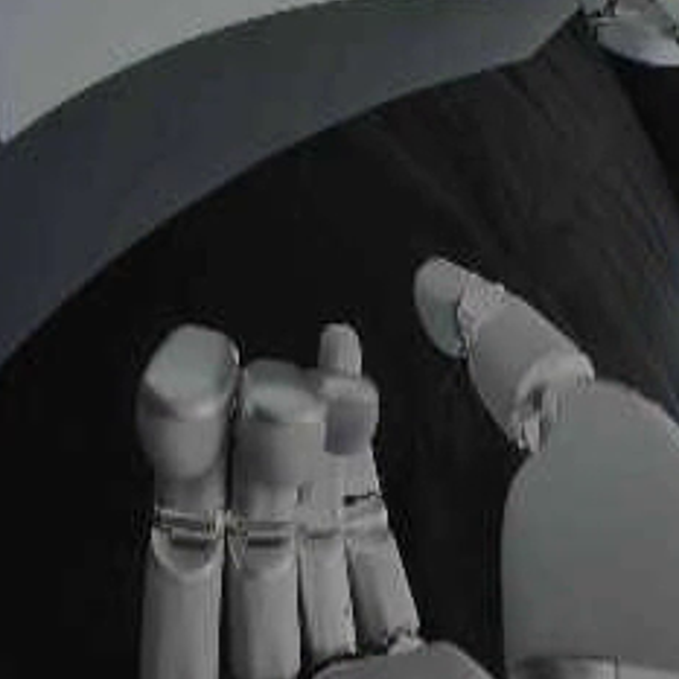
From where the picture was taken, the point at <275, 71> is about 24.5cm away.
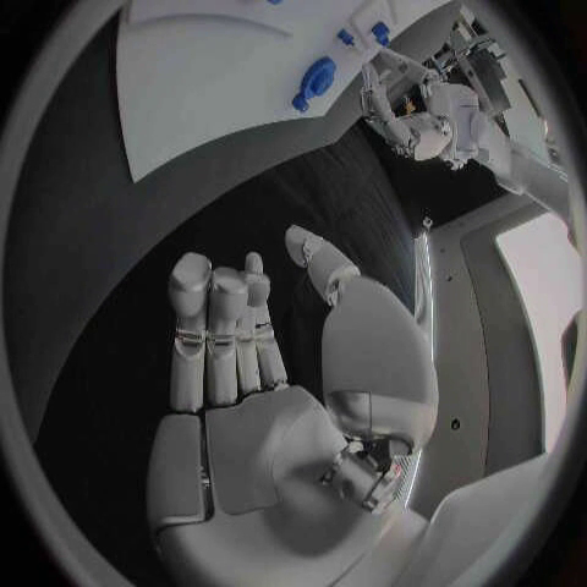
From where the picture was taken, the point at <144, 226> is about 15.6cm away.
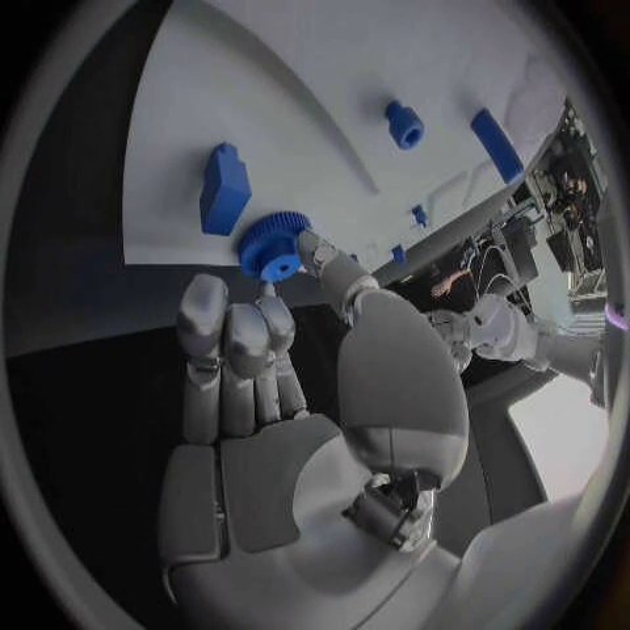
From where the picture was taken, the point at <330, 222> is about 14.2cm away.
